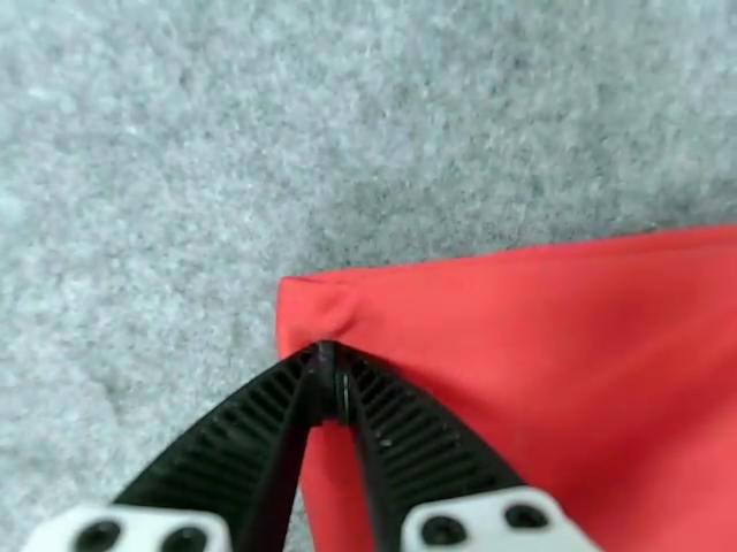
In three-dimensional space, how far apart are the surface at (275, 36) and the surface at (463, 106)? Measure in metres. About 0.040 m
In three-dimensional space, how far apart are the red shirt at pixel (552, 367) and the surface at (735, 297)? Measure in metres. About 0.044 m
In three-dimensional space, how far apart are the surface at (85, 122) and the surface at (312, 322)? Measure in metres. About 0.061 m
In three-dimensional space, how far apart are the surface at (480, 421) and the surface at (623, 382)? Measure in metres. About 0.035 m
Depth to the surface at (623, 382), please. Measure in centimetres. About 12.4 cm
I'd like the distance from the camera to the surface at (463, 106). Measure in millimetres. About 109 mm
